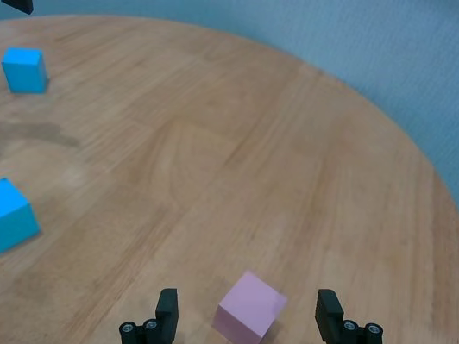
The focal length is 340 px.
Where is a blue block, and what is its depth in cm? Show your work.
Position in the image: (22, 64)
Endpoints: (25, 48), (25, 92)
Size in the image = 92 - 48 = 44 px
Real size ~ 4.2 cm
Distance from the camera = focal length * real size / size in the image = 340 * 4.2 / 44 = 32.5 cm
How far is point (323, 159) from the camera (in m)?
0.347
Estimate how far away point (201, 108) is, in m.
0.372
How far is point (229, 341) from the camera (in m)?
0.208
